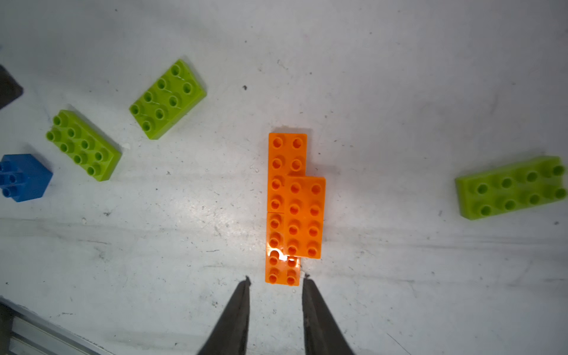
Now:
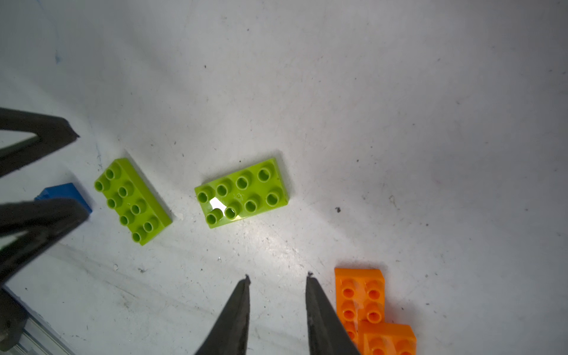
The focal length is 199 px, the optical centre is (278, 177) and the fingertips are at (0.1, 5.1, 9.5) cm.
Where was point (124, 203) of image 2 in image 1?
[76, 147]
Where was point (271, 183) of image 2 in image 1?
[183, 76]
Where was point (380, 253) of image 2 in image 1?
[286, 111]
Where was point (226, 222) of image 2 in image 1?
[161, 127]
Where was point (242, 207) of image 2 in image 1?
[167, 106]
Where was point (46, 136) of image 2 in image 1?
out of view
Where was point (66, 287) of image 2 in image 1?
[44, 264]
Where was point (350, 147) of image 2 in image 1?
[238, 32]
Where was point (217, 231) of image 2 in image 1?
[159, 146]
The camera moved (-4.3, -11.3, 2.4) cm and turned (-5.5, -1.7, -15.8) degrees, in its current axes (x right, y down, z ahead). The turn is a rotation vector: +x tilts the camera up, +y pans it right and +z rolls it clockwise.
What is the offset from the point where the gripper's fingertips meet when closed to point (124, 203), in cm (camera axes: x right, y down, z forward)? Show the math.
Same point in image 1: (76, 147)
Lens distortion: small
With the camera's turn undone = (76, 147) rotated by (5.5, 1.7, 15.8) degrees = (100, 75)
Disparity in y = 75 − 203 = -128 px
Pixels from centre = 75 − 177 = -102 px
Depth = (focal length × move down − pixels from centre × move ahead) / disparity = (199 × (-11.3) − (-102) × 2.4) / (-128) = (-2248.7 − (-244.8)) / (-128) = -2003.9 / (-128) = 15.7 cm
Right of the camera = (x − centre x) × depth / focal length = (124 − 278) × 15.7 / 199 = -12.1 cm
Down from the camera = (y − centre y) × depth / focal length = (203 − 177) × 15.7 / 199 = 2.1 cm
From the fingertips = (right, down, depth) − fingertips = (-12.1, 2.1, 15.7) − (0.1, 5.1, 9.5) = (-12.2, -3.0, 6.2) cm
Between the fingers? no
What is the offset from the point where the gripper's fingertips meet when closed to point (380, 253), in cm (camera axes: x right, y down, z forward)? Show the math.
Same point in image 1: (286, 111)
Lens distortion: small
With the camera's turn undone = (286, 111) rotated by (5.5, 1.7, 15.8) degrees = (313, 95)
Disparity in y = 95 − 253 = -158 px
Pixels from centre = 95 − 177 = -82 px
Depth = (focal length × move down − pixels from centre × move ahead) / disparity = (199 × (-11.3) − (-82) × 2.4) / (-158) = (-2248.7 − (-196.8)) / (-158) = -2051.9 / (-158) = 13.0 cm
Right of the camera ≈ 6.7 cm
Down from the camera ≈ 4.6 cm
From the fingertips = (right, down, depth) − fingertips = (6.7, 4.6, 13.0) − (0.1, 5.1, 9.5) = (6.6, -0.5, 3.5) cm
Between the fingers? no
